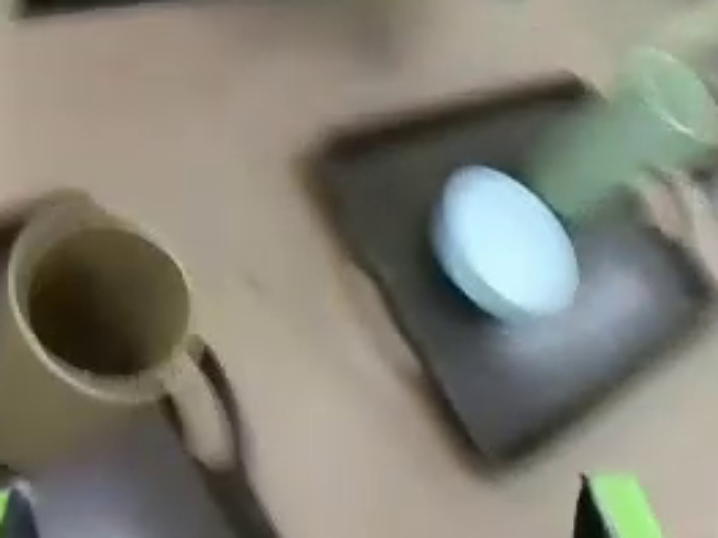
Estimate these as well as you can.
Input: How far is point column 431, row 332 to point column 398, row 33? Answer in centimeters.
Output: About 30.3 cm.
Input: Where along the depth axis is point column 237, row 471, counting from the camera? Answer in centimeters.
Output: It's about 59.1 cm away.
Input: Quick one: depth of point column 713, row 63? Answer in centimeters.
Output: 281.3 cm.
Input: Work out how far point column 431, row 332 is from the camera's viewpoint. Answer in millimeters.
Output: Depth: 741 mm.
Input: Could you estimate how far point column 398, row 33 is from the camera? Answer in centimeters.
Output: Maybe 88.9 cm.
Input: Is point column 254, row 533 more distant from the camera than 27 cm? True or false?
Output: True
